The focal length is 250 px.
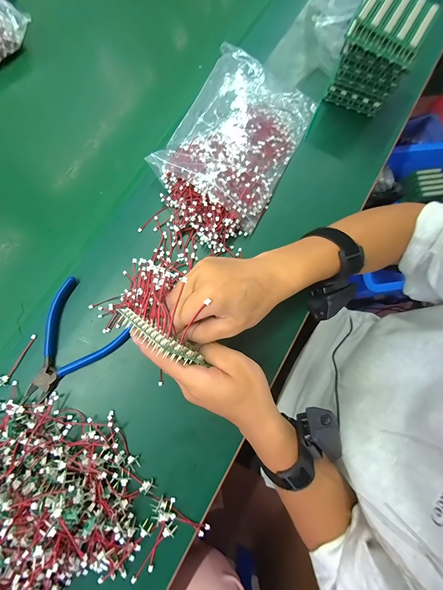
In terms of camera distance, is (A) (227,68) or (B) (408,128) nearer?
(A) (227,68)

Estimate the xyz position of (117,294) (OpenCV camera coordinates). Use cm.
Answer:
(-13.3, 0.0, 31.5)

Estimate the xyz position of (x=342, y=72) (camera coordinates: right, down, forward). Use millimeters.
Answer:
(176, -325, 359)

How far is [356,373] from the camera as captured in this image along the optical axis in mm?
363

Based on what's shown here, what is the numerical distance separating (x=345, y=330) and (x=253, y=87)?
436 millimetres

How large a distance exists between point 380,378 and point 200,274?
28.6cm

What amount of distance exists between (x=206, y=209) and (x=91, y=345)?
22.4 centimetres

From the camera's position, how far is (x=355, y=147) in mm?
409

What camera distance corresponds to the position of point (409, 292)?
0.341 m

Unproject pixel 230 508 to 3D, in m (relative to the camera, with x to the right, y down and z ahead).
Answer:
(0.032, 0.780, 0.900)

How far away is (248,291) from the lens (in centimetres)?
21.7

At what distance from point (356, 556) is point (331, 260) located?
285mm

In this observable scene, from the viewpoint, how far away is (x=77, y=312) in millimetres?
313

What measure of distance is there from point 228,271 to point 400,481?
27.0 centimetres

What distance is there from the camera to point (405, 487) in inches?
9.43

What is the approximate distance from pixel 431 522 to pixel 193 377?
9.15 inches

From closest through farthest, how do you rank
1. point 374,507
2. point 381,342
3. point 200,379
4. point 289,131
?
1. point 200,379
2. point 374,507
3. point 381,342
4. point 289,131

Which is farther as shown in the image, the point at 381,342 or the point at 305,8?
the point at 305,8

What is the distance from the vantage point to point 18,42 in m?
0.391

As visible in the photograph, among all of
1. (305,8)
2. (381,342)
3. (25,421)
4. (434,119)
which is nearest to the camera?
(25,421)

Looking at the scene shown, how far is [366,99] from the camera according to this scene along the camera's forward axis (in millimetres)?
380

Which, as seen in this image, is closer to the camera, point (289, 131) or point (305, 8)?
point (289, 131)

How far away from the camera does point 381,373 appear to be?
0.326 m
